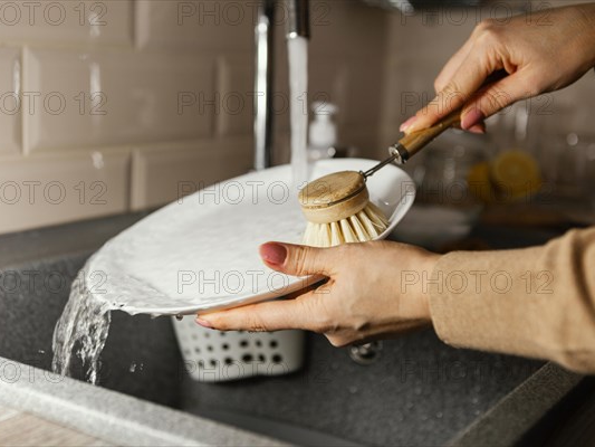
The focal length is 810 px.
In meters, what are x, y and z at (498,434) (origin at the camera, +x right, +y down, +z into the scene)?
(0.11, 0.12, 0.45)

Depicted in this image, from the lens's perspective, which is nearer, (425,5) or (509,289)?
(509,289)

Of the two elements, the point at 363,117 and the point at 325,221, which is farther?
the point at 363,117

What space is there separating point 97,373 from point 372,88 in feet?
3.09

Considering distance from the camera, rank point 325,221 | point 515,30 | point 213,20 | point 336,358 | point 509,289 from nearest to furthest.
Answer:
point 509,289 < point 325,221 < point 515,30 < point 336,358 < point 213,20

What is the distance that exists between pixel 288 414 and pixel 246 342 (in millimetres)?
96

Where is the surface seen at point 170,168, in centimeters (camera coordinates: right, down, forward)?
(-16, -7, 103)

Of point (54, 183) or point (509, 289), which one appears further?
point (54, 183)

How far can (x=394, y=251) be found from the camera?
1.74ft

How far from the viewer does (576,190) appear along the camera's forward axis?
1.43m

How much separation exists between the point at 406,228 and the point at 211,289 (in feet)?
1.75

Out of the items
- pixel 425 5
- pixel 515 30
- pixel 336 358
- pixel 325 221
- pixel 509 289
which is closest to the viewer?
pixel 509 289

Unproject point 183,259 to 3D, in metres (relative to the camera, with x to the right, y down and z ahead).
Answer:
(-0.09, 0.03, 0.66)

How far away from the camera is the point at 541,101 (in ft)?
4.99

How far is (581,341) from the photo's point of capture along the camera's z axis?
17.5 inches

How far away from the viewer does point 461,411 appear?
2.72 ft

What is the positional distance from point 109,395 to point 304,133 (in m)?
0.42

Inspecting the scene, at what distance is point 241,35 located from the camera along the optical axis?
1.12m

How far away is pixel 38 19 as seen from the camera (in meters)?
0.83

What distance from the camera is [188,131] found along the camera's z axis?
1052 millimetres

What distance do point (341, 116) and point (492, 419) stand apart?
104 cm

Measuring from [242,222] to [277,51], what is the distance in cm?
56

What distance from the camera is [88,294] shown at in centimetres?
62
